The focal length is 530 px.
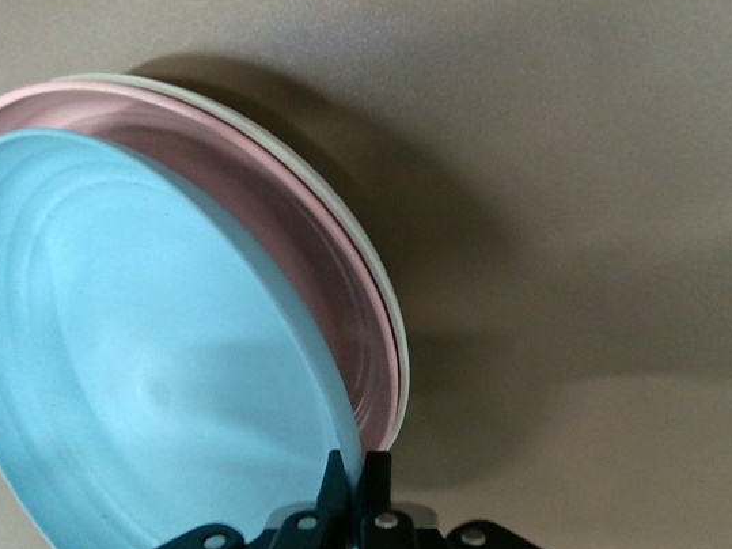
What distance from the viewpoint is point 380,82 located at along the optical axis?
16.3 cm

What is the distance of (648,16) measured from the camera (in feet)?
0.424

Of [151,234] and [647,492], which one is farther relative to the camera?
[647,492]

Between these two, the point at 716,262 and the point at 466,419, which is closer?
the point at 716,262

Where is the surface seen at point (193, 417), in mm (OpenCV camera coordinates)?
(-62, 52, 191)

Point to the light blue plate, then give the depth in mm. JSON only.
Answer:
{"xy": [133, 364], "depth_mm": 193}

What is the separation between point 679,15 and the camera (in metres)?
0.127

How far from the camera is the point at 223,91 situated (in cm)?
18.4

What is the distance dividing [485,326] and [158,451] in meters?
0.133

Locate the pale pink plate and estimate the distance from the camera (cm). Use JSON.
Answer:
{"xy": [298, 214], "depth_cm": 15.8}

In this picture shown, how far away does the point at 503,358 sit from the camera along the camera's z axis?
0.196 metres

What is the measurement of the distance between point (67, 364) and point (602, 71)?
0.685 ft

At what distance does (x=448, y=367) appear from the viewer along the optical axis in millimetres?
206

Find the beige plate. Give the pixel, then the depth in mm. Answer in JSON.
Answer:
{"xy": [268, 140], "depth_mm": 151}

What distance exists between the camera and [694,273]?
15.4 cm

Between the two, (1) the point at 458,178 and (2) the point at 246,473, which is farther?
(2) the point at 246,473

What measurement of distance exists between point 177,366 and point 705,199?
6.90 inches

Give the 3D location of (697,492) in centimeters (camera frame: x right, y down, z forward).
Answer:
(12.8, 8.4, 19.2)

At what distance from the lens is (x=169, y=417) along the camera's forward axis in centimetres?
19.5

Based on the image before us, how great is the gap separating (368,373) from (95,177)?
103 millimetres
